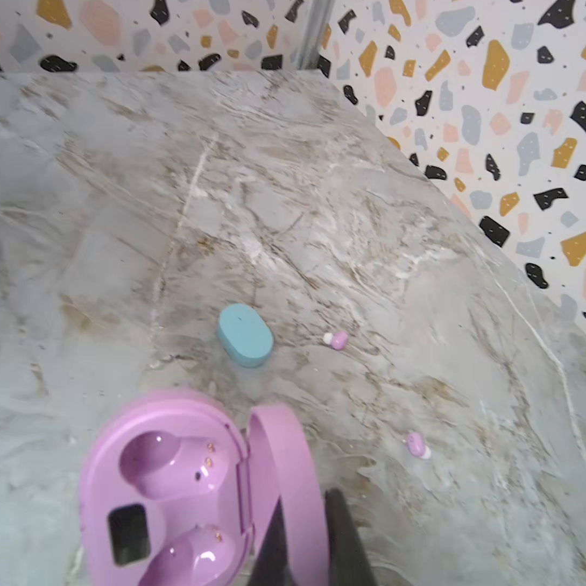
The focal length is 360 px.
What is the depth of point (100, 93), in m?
0.50
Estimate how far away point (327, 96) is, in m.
0.72
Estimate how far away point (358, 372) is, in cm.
38.6
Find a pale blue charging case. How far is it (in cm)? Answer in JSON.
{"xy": [246, 335], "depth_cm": 33.6}
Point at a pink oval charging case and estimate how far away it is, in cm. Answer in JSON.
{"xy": [181, 487], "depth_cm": 9.1}
